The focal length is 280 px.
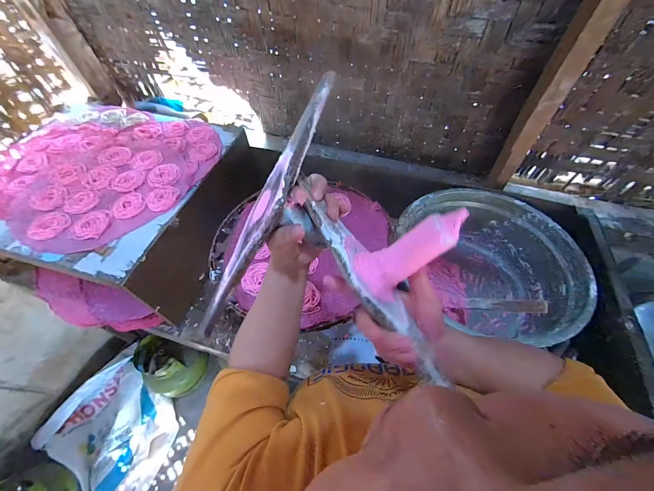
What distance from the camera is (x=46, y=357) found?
42.25 inches

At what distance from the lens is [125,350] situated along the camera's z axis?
1.278 meters

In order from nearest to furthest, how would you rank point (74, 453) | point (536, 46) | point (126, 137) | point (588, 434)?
point (588, 434) < point (536, 46) < point (126, 137) < point (74, 453)

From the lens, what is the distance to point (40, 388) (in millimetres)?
1074

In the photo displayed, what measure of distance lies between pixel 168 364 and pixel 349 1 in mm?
1322

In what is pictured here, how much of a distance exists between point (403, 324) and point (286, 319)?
168 mm

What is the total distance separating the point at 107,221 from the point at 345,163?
2.265ft

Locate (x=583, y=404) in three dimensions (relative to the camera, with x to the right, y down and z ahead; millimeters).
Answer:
(276, 170, 296)

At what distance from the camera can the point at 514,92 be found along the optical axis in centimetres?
66.4

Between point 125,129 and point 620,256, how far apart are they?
1.481 metres

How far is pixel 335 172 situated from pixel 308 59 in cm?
34.2

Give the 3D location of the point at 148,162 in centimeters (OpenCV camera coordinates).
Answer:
(-45.7, -21.3, 70.5)

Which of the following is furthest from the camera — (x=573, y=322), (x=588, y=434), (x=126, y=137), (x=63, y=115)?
(x=63, y=115)

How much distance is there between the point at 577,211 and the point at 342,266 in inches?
28.29

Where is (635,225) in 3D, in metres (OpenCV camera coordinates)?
(0.792, -0.051, 0.706)

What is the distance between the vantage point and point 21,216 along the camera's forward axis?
1.974 feet

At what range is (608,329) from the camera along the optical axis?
1.677 ft

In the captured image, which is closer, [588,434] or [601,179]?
[588,434]

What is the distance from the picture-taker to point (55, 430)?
111.0cm

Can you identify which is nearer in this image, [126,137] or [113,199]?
[113,199]

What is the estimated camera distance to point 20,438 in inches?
41.00

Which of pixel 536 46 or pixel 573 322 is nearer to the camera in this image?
pixel 573 322

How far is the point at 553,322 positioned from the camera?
22.48 inches
